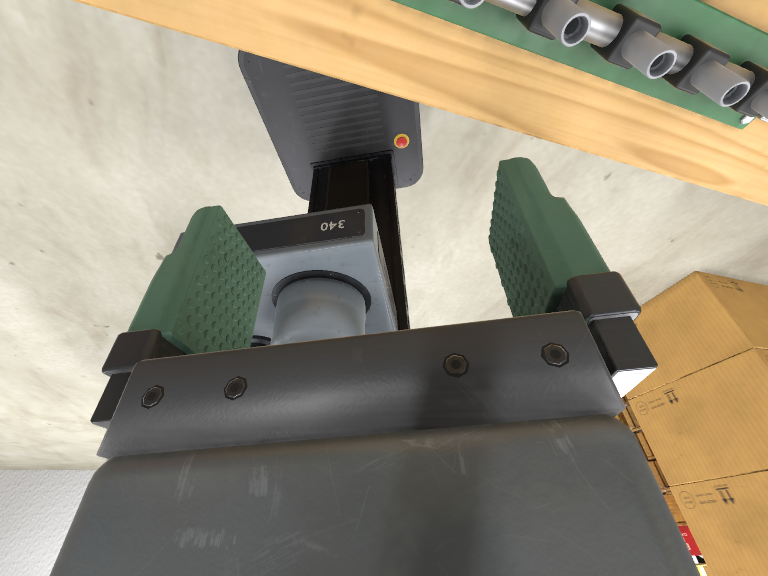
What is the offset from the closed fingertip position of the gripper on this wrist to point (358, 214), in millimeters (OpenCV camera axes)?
(-29, -80, 351)

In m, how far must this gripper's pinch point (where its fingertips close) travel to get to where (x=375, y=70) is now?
0.307

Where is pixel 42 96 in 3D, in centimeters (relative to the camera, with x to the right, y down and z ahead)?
(-114.6, -64.2, 113.7)

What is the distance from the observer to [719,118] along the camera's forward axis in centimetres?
41.0

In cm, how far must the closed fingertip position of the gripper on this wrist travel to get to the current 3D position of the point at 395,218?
78.3

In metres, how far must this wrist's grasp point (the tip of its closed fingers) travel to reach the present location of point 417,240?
1.651

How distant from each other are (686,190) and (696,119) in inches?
61.53

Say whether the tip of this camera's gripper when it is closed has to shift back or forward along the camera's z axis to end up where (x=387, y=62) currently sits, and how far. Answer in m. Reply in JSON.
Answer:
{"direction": "forward", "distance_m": 0.223}

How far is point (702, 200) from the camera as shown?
162.5 cm

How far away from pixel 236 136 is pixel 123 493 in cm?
145.2

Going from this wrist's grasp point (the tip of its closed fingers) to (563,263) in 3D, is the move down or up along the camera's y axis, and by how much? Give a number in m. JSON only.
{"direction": "down", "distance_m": 0.018}

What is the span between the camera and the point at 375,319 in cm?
60.1

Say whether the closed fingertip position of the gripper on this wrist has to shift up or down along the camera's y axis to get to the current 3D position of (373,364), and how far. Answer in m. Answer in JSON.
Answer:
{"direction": "down", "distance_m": 0.039}

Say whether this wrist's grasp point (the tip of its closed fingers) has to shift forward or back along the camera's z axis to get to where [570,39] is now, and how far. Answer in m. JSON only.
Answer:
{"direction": "forward", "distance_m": 0.133}

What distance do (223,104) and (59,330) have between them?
2170 millimetres

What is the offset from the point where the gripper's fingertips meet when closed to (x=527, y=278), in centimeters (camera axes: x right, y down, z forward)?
(4.8, 2.2, -3.3)

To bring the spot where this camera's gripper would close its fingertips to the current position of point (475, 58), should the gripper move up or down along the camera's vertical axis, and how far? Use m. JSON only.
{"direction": "up", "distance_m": 0.215}

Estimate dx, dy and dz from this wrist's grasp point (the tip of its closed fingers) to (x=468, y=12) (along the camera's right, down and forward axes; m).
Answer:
(0.086, -0.233, 0.188)

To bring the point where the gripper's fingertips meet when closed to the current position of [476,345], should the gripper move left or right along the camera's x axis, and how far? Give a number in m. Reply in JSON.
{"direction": "right", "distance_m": 0.025}

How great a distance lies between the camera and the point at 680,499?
198.3 centimetres
